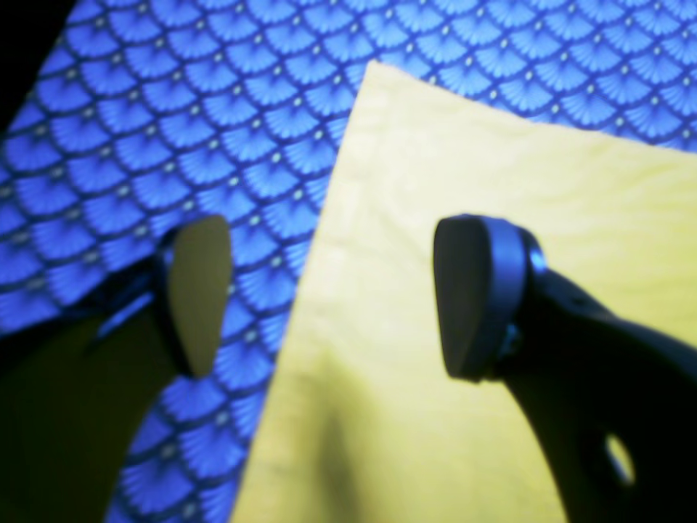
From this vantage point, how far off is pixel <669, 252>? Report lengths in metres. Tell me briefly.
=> Close to 0.222 m.
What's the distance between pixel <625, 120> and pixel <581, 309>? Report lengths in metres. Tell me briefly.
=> Roughly 0.235 m.
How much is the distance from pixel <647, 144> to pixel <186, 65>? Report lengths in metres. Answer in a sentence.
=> I'd say 0.279 m.
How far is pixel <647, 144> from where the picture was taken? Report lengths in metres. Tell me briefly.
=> 0.241 m, roughly.
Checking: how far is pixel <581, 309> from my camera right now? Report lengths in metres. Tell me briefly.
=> Estimated at 0.071 m.
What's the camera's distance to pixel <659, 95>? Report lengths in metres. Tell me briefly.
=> Somewhere near 0.253 m.
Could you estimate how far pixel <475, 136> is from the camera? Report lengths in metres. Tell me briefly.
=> 0.233 m from the camera.
